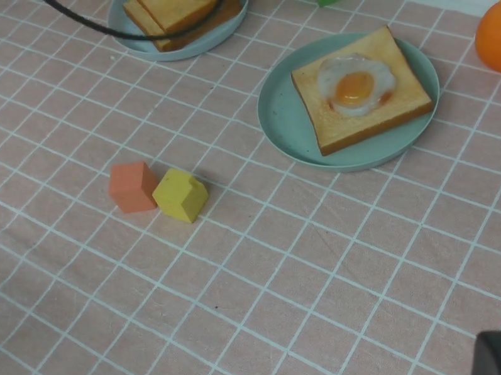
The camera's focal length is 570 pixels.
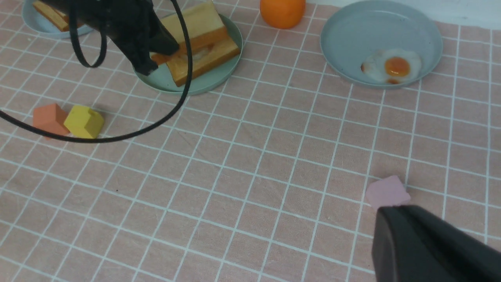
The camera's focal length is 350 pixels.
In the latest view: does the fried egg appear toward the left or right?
right

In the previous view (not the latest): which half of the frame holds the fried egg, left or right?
right

